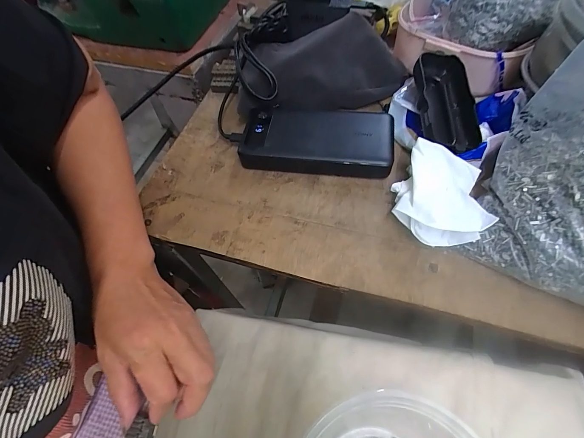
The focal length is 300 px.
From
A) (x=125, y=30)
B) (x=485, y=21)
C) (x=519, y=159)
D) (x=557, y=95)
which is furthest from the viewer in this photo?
(x=125, y=30)

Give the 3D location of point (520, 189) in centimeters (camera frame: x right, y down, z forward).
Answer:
(17.7, -2.3, 23.5)

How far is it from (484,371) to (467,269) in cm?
8.2

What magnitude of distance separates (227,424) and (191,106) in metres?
0.505

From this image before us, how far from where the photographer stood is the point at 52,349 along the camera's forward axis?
192mm

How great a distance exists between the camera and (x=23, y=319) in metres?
0.170

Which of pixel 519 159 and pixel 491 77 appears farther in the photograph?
pixel 491 77

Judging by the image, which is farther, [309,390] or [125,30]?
[125,30]

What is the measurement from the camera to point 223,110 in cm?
37.1

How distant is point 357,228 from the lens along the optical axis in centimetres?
28.0

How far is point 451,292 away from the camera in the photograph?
0.246 m

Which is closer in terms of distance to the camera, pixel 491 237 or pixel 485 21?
pixel 491 237

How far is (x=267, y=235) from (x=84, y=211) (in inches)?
6.06

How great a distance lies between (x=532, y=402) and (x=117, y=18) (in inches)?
28.71

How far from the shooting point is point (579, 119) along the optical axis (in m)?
0.211

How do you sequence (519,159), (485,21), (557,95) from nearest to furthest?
(557,95) < (519,159) < (485,21)

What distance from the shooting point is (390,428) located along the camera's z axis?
0.227 meters

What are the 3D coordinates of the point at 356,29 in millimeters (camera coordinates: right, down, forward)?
(72, -210, 336)

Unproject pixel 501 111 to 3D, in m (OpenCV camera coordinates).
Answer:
(0.198, -0.102, 0.286)

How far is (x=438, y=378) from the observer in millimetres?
245

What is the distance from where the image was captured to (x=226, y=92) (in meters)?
0.385

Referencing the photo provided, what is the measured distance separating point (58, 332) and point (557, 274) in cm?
34.0

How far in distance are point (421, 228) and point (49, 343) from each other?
28.0 cm
